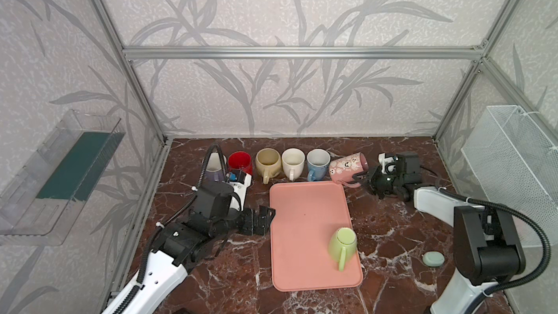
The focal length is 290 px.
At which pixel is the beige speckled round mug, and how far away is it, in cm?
(266, 160), 110.6 cm
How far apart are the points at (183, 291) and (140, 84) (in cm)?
72.7
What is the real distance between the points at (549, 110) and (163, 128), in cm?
130.1
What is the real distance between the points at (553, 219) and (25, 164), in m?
1.144
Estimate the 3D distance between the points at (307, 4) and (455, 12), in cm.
45.6
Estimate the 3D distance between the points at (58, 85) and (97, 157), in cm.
22.3
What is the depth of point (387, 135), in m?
1.273
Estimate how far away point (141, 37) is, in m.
0.945
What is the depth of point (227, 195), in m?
0.560
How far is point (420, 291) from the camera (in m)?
0.841
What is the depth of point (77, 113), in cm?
77.1
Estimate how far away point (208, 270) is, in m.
0.881
